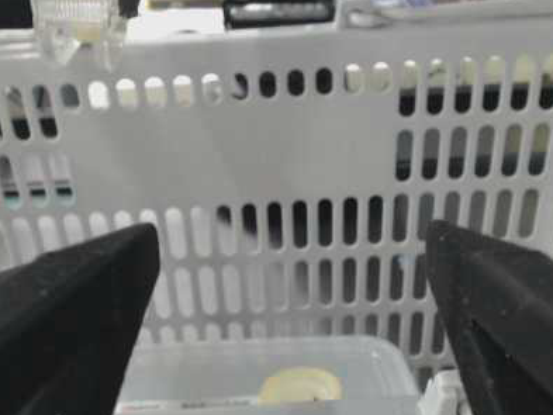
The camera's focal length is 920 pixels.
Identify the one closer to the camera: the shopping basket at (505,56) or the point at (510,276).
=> point at (510,276)
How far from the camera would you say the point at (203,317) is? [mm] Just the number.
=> 509
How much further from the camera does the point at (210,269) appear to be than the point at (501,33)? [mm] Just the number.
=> 70
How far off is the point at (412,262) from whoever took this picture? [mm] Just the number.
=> 506
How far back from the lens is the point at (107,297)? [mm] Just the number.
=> 126
